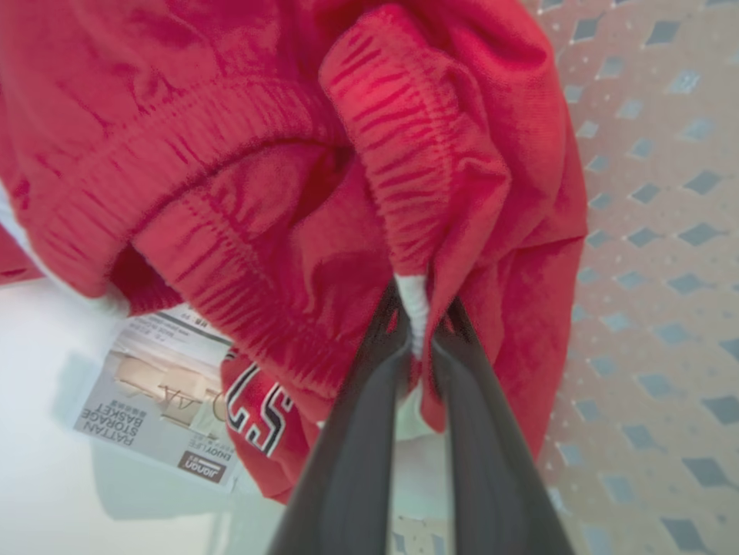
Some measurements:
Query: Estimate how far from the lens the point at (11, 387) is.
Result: The depth is 140 millimeters.
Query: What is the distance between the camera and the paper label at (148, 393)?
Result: I'd estimate 146 millimeters.
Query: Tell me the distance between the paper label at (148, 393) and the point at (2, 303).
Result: Roughly 58 millimeters in a straight line.
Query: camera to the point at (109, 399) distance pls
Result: The point at (109, 399) sits about 144 millimeters away.
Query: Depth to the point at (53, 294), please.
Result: Close to 140 millimeters.
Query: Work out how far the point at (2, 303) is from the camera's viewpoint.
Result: It's about 138 millimeters away.
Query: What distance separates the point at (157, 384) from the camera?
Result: That's 146 millimeters.
